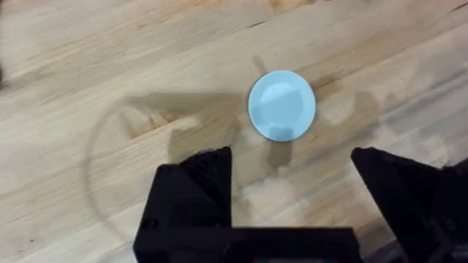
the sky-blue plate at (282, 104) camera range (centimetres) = 43.3
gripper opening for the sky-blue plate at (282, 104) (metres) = 0.117
